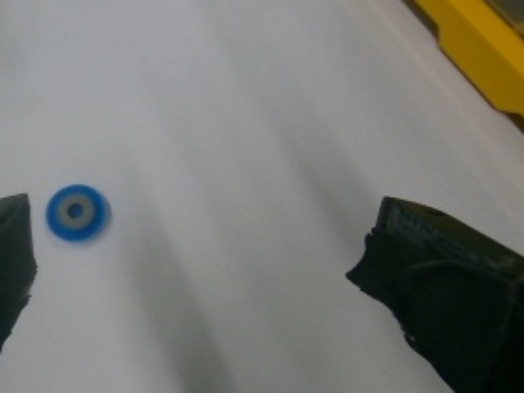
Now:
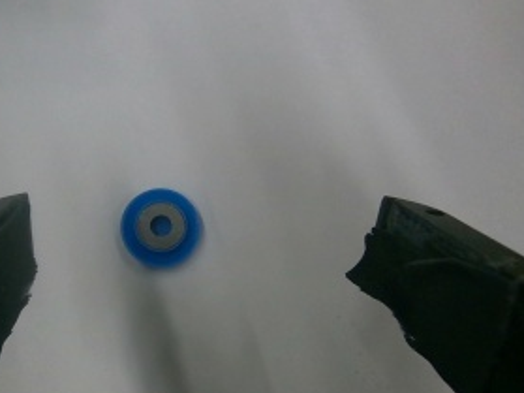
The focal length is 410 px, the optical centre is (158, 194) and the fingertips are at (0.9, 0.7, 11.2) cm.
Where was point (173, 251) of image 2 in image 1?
[85, 229]
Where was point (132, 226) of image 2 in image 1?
[53, 214]
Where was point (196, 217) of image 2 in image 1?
[102, 202]
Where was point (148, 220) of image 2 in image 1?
[65, 208]
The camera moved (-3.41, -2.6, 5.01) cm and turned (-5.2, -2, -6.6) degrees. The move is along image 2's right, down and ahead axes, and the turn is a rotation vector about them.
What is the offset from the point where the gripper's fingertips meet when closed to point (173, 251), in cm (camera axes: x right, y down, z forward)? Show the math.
Same point in image 1: (85, 229)
Lens distortion: small
Without the rotation = (85, 229) rotated by (5.2, 2, 6.6) degrees = (98, 184)
Disparity in x = 98 - 173 = -75 px
Pixels from centre = 98 - 158 = -60 px
Depth = (focal length × move right - pixels from centre × move ahead) / disparity = (410 × (-3.41) - (-60) × 5.01) / (-75) = (-1398.1 - (-300.6)) / (-75) = -1097.5 / (-75) = 14.6 cm
Right of the camera = (x - centre x) × depth / focal length = (173 - 158) × 14.6 / 410 = 0.5 cm
Down from the camera = (y - centre y) × depth / focal length = (251 - 194) × 14.6 / 410 = 2.0 cm
Offset = (right, down, depth) - fingertips = (0.5, 2.0, 14.6) - (0.9, 0.7, 11.2) = (-0.4, 1.3, 3.4) cm
Is that point where the fingertips would close? no
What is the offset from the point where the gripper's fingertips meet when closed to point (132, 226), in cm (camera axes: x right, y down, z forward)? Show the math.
Same point in image 1: (53, 214)
Lens distortion: small
Without the rotation = (53, 214) rotated by (5.2, 2, 6.6) degrees = (69, 166)
Disparity in x = 69 - 132 = -63 px
Pixels from centre = 69 - 158 = -89 px
Depth = (focal length × move right - pixels from centre × move ahead) / disparity = (410 × (-3.41) - (-89) × 5.01) / (-63) = (-1398.1 - (-445.89)) / (-63) = -952.21 / (-63) = 15.1 cm
Right of the camera = (x - centre x) × depth / focal length = (132 - 158) × 15.1 / 410 = -1.0 cm
Down from the camera = (y - centre y) × depth / focal length = (226 - 194) × 15.1 / 410 = 1.2 cm
Offset = (right, down, depth) - fingertips = (-1.0, 1.2, 15.1) - (0.9, 0.7, 11.2) = (-1.9, 0.5, 3.9) cm
Is that point where the fingertips would close? no
